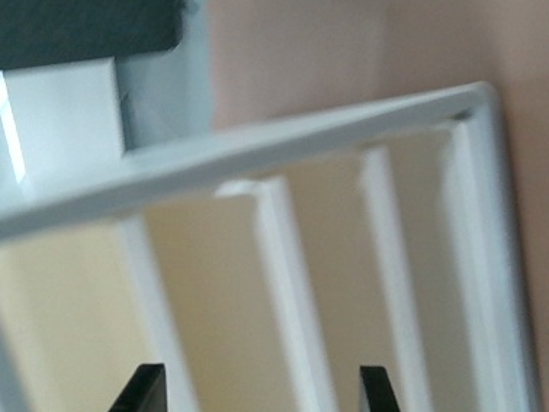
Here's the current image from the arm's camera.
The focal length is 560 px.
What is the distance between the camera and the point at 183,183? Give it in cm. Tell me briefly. 25.0cm.
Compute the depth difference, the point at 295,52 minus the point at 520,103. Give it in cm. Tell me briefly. Roughly 20.7cm farther from the camera.
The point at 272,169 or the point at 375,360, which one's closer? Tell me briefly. The point at 272,169, by the look of it.
